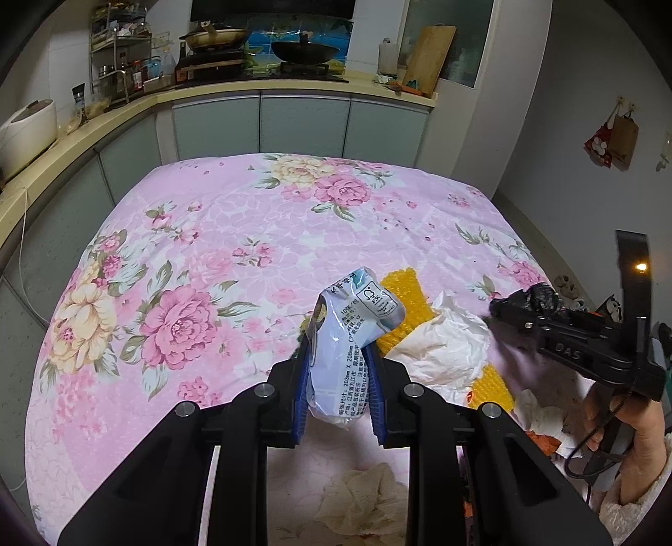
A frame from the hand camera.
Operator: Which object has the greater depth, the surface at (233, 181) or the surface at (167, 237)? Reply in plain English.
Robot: The surface at (233, 181) sits farther back.
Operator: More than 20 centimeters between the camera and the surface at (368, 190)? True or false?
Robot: True.
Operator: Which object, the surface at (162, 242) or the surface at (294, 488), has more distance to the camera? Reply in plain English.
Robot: The more distant is the surface at (162, 242).
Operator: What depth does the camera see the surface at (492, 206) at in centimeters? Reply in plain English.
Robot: 41.6 centimeters.
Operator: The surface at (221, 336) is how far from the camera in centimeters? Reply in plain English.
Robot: Estimated at 18.8 centimeters.
